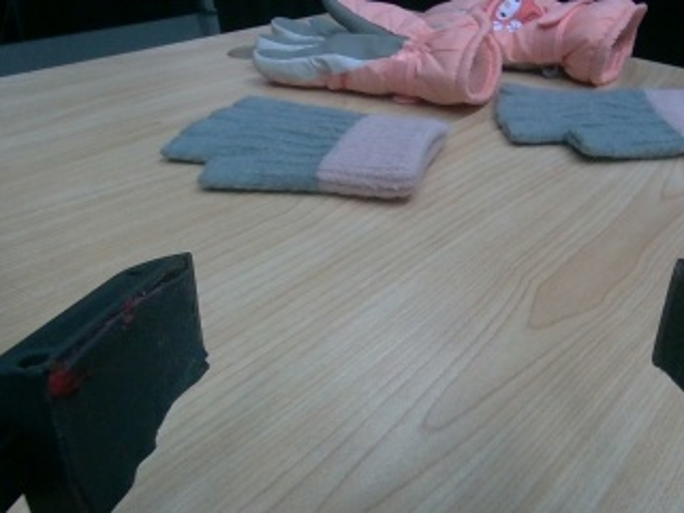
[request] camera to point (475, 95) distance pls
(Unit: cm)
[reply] Roughly 31.4 cm.
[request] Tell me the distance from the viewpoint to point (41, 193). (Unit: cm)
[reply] Roughly 26.2 cm.
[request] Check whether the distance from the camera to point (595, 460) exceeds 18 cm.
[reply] No.
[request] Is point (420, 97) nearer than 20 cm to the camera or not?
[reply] No.
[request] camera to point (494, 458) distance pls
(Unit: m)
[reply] Roughly 0.129 m.
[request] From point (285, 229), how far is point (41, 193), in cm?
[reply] Roughly 14.1 cm.
